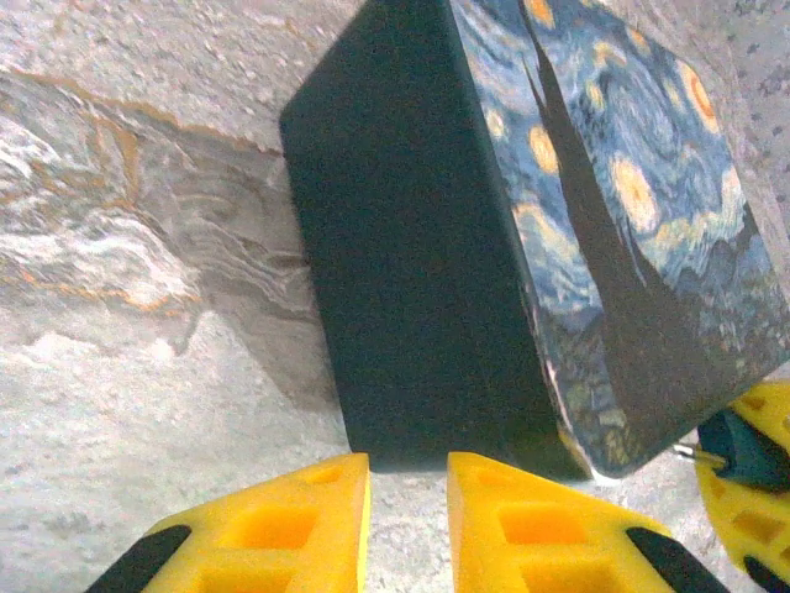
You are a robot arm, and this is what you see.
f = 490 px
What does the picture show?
A dark box with a Starry Night style painting on one face sits on a marbled stone-look surface, with yellow gripper fingers at the bottom and another yellow and black item at the right.
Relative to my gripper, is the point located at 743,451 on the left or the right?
Right.
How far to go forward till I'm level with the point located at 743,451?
4.5 centimeters.
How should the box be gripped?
Gently, by its opposite plain sides.
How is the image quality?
Grainy and slightly soft, but bright.
